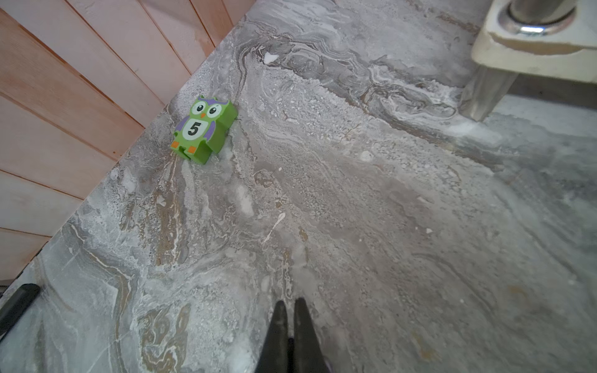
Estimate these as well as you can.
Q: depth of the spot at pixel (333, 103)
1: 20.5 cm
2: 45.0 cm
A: 1
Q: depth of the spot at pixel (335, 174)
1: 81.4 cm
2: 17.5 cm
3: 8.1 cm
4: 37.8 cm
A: 2
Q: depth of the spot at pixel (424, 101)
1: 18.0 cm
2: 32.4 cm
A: 1
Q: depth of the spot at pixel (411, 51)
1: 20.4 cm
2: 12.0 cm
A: 1
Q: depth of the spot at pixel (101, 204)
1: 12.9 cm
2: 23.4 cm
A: 2
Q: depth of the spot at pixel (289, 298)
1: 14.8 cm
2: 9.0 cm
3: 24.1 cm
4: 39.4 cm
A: 1
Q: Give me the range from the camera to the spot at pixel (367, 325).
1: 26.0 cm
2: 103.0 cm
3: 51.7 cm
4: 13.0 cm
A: 4
